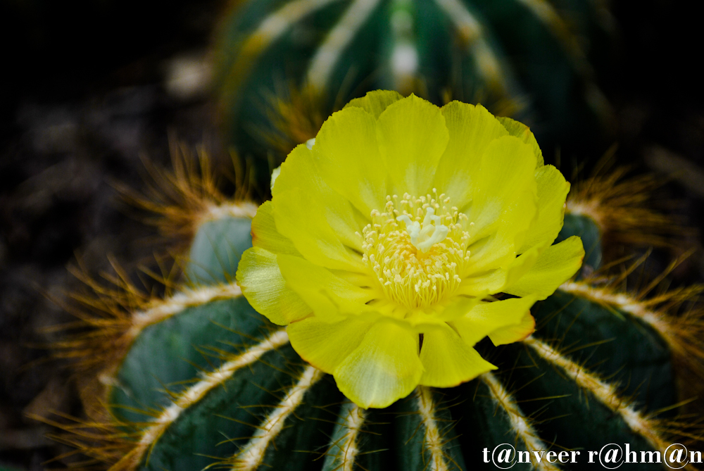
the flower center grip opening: 0.7 inches
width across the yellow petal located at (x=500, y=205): 0.4 inches
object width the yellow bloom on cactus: 2.0 inches
